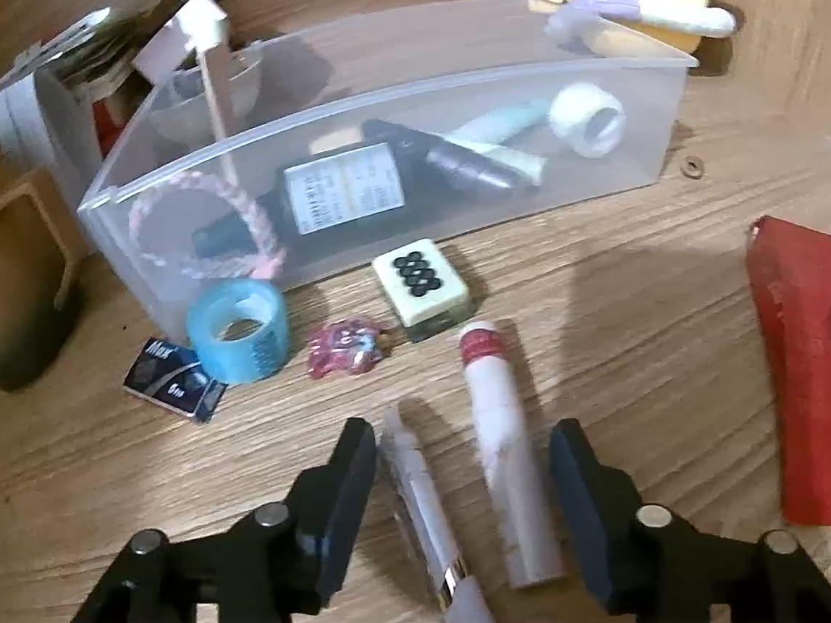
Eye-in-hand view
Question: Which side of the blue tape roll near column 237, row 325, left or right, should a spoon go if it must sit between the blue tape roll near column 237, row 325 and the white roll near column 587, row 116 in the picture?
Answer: Right.

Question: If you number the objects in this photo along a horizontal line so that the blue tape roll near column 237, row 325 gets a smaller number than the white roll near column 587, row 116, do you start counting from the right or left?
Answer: Left.

